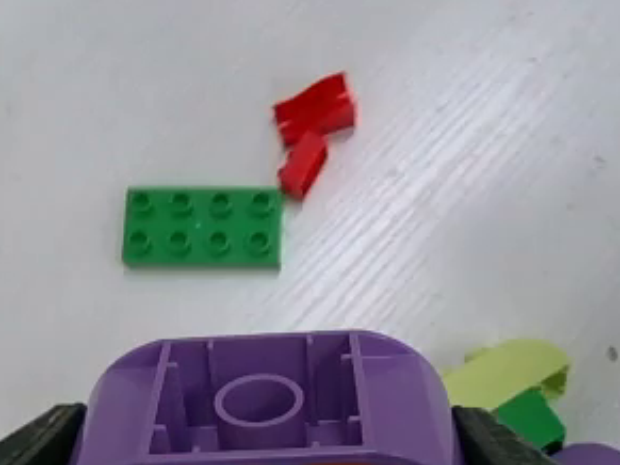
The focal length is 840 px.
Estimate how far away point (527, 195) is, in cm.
33.4
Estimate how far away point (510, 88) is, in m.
0.344
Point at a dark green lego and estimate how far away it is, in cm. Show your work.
Location: (177, 227)
Edge pixels: (124, 228), (280, 228)
Span in pixels = 280 - 124 = 156 px
Physical span ≈ 6.3 cm
Distance = focal length · physical span / span in pixels = 840 · 6.3 / 156 = 33.9 cm
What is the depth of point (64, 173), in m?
0.351
